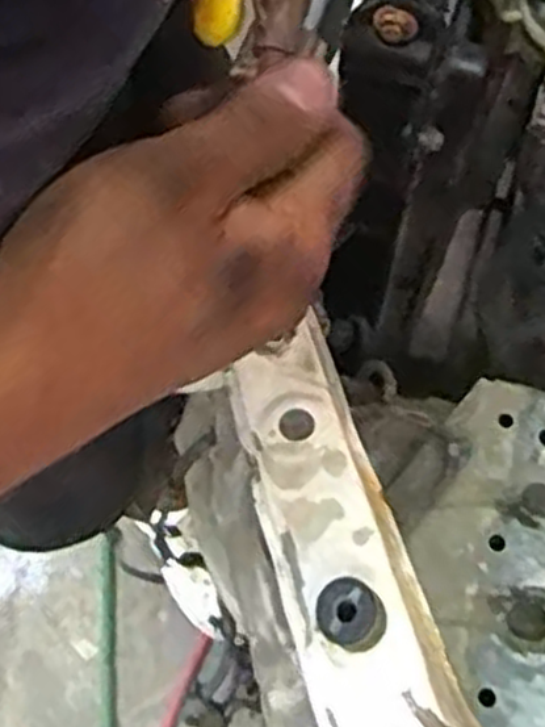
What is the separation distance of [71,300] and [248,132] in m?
0.067

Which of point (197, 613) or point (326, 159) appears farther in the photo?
point (197, 613)

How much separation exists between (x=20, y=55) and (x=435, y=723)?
0.269m

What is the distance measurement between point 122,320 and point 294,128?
0.073 m

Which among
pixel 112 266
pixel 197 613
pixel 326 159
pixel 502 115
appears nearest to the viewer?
pixel 112 266

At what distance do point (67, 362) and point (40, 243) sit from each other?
0.104ft

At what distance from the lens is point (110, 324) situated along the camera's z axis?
0.253 metres

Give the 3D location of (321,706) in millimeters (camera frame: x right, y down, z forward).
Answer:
(18, 116, 356)

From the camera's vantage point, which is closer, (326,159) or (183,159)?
(183,159)

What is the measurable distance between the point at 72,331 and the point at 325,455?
164 mm

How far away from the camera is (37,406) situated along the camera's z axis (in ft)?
0.857

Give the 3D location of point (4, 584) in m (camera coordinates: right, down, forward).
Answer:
(-0.313, 0.251, 1.210)

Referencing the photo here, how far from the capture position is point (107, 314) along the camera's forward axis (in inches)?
9.95

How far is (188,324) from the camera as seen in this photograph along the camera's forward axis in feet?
0.846

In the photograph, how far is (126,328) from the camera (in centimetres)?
25.4

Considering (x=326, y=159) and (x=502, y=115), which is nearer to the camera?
(x=326, y=159)

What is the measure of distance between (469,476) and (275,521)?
0.735 feet

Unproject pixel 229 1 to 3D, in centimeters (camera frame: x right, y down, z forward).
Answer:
(-1.3, -10.7, 27.3)

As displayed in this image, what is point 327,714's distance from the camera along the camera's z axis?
354mm

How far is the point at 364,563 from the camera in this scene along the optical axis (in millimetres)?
372

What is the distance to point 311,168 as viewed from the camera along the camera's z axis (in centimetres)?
28.5

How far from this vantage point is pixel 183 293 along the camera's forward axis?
252 millimetres

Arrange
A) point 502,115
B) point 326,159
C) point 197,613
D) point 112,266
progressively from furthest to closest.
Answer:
1. point 197,613
2. point 502,115
3. point 326,159
4. point 112,266
